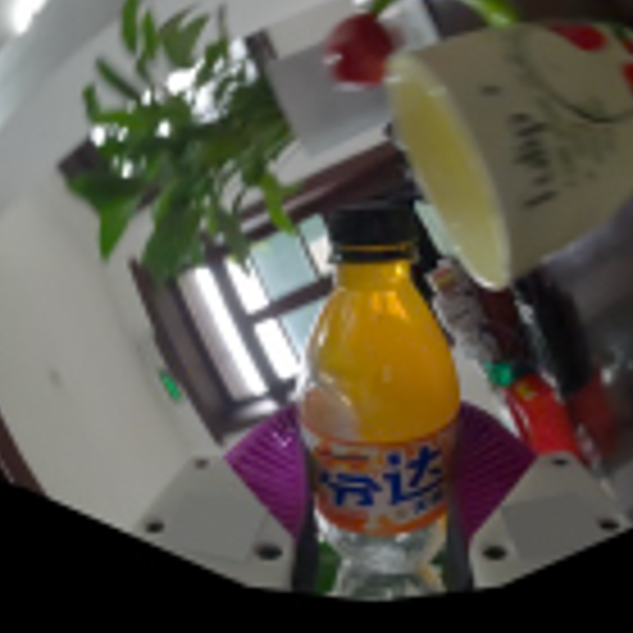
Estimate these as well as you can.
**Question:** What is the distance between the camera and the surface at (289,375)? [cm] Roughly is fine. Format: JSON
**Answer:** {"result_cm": 413}

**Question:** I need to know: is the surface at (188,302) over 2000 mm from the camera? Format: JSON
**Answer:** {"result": true}

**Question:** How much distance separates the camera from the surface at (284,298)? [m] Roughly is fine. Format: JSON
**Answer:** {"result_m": 3.99}

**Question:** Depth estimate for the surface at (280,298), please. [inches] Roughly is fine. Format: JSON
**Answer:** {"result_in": 157}

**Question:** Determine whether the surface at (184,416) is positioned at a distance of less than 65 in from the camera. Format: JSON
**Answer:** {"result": false}

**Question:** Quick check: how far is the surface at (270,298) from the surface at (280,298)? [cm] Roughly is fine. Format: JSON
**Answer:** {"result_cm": 9}

